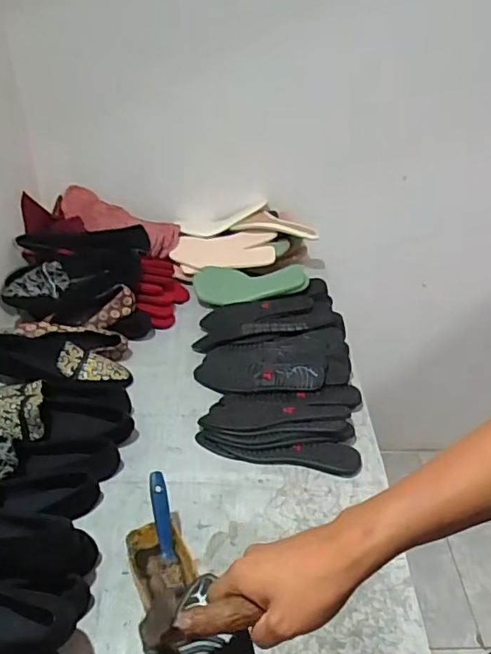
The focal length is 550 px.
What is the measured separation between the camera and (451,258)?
1625 millimetres

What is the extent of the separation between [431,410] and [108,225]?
1.268m

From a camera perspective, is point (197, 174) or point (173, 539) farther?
point (197, 174)

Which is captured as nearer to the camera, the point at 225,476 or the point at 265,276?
the point at 225,476

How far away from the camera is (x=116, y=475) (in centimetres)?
84.3

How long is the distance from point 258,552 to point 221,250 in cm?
97.0

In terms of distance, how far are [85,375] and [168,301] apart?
0.299 m

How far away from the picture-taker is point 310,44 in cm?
118.6

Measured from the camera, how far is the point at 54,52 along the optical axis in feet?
3.774

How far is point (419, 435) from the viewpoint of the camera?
6.389 feet

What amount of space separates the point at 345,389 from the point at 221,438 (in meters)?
0.253

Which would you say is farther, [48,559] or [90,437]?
[90,437]

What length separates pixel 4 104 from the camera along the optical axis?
50.13 inches

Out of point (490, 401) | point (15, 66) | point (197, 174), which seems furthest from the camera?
point (490, 401)

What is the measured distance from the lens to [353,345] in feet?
5.899

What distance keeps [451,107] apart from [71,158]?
0.926m

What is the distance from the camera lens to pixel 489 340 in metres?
1.798

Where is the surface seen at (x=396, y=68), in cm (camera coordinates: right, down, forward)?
(32.6, -54.0, 125.3)

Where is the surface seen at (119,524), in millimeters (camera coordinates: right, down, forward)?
(-182, 288, 770)

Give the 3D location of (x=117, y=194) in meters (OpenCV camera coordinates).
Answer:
(-0.314, -0.316, 1.438)

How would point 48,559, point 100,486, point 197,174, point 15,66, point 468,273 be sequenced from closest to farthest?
point 48,559, point 100,486, point 15,66, point 197,174, point 468,273

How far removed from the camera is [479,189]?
4.991 feet

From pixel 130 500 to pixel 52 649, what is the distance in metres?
0.259
